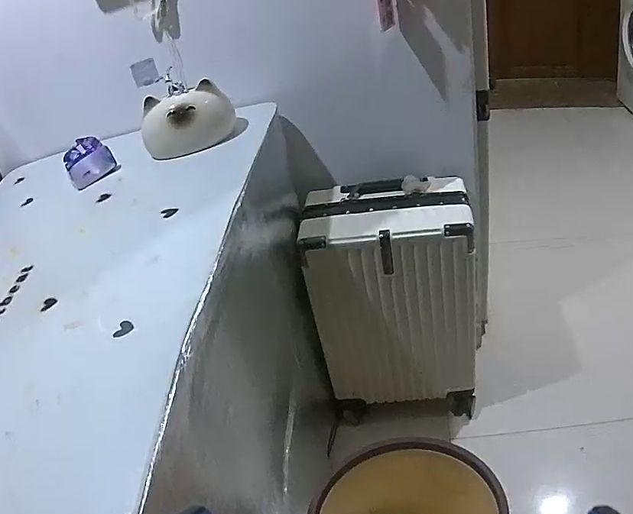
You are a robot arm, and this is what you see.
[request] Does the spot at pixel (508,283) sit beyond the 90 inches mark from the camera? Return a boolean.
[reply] false
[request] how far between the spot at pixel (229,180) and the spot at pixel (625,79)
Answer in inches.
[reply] 102.4 inches
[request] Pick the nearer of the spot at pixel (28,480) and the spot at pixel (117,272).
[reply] the spot at pixel (28,480)
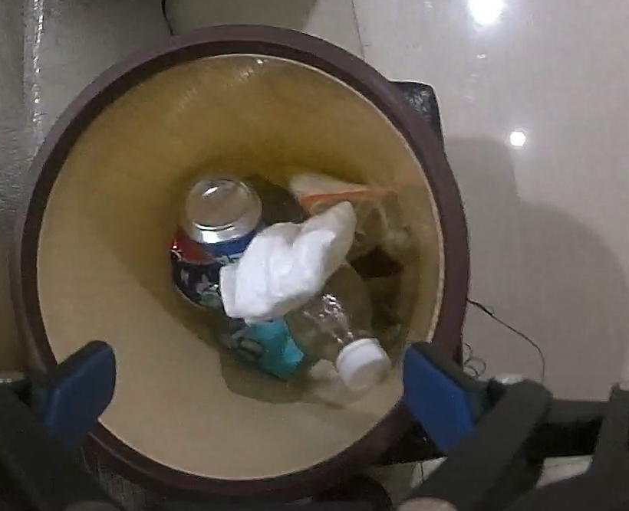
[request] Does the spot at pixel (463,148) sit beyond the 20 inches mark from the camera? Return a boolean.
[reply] true
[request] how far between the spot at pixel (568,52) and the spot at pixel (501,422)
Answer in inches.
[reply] 31.2 inches
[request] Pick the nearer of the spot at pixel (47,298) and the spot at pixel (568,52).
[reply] the spot at pixel (47,298)
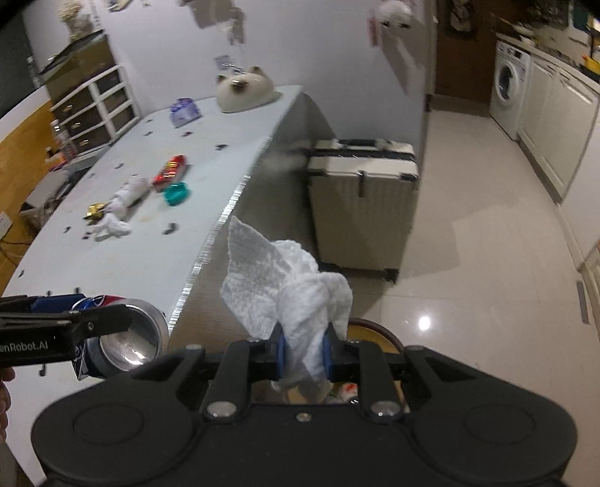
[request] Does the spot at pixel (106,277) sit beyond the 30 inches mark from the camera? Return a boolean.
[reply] false
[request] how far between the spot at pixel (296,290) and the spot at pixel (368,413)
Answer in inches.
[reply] 3.1 inches
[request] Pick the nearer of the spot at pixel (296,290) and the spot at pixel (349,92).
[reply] the spot at pixel (296,290)
